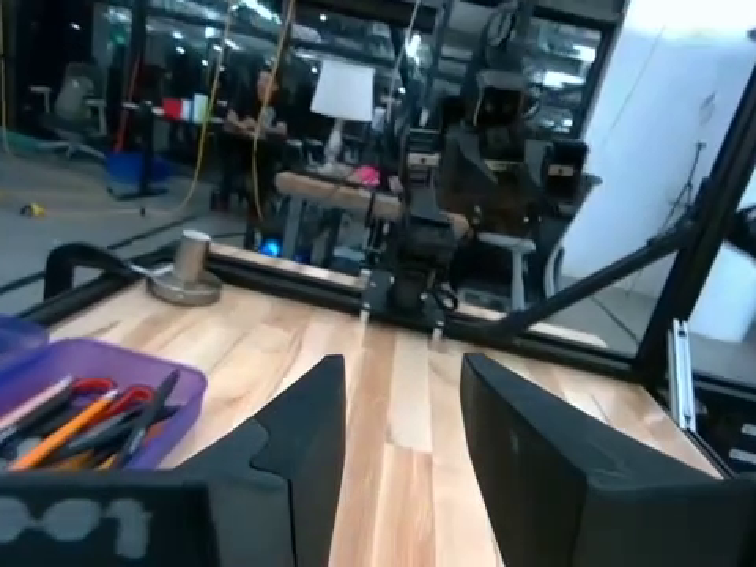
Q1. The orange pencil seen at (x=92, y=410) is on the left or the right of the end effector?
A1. Left.

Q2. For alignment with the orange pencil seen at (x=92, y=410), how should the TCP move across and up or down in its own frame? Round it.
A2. Left 21cm and down 16cm.

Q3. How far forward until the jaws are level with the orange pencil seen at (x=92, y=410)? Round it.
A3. 23cm.

